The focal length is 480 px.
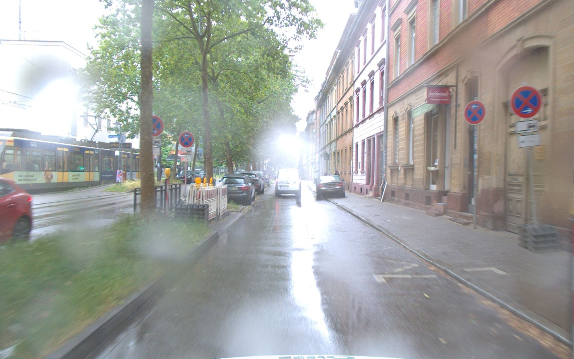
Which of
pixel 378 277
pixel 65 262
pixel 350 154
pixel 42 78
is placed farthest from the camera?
pixel 42 78

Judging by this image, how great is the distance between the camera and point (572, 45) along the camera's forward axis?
8776 millimetres

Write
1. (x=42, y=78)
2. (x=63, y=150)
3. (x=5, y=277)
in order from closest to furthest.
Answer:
(x=5, y=277), (x=63, y=150), (x=42, y=78)

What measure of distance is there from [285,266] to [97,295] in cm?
369

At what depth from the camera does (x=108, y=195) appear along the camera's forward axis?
27742 mm

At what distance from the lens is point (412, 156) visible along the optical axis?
20.5 meters

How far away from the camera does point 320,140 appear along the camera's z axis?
7200cm

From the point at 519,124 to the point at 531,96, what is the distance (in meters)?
0.54

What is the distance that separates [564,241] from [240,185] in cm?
1641

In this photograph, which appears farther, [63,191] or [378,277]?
[63,191]

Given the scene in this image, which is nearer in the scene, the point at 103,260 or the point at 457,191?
the point at 103,260

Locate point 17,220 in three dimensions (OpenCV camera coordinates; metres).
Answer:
(-5.04, 0.78, 8.88)

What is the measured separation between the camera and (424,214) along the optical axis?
1548cm

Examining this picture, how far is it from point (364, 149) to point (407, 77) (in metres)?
11.8

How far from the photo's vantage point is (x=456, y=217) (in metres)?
13.8

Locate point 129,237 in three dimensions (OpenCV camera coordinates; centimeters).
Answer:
(-301, 108, 894)

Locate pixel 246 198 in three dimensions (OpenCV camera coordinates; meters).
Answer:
(-2.19, 1.01, 23.39)

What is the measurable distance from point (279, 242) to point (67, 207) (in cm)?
1177

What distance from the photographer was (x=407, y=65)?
816 inches

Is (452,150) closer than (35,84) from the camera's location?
Yes

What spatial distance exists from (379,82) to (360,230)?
15363 millimetres

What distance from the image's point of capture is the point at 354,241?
11.1 m

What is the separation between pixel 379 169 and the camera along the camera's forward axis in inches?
1068
